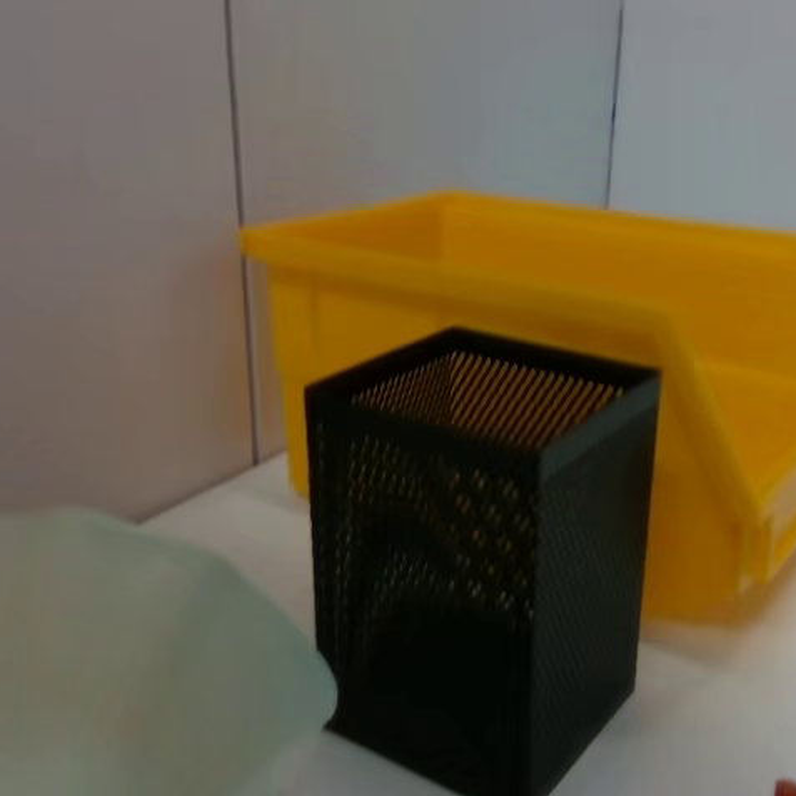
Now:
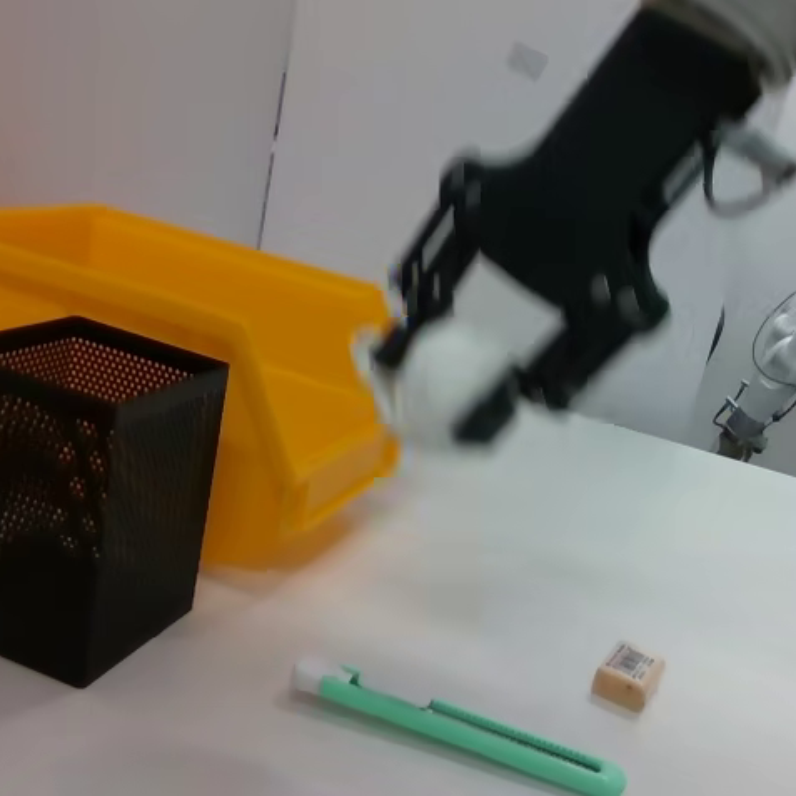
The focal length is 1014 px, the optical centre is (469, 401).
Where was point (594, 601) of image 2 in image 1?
out of view
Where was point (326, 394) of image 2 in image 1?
[748, 383]
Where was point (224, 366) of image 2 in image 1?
[655, 373]
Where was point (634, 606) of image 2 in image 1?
out of view
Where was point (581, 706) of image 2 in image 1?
out of view
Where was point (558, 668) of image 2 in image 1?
out of view
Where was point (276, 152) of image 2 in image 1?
[620, 102]
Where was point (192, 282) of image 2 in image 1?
[565, 264]
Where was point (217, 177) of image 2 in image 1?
[562, 141]
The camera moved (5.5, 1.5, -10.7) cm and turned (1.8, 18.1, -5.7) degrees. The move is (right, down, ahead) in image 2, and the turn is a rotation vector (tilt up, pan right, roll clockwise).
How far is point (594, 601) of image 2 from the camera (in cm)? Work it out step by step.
Match in image 1: out of view, so can't triangulate
Depth: about 51.2 cm
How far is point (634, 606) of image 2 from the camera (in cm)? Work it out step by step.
Match in image 1: out of view, so can't triangulate
Depth: about 51.7 cm
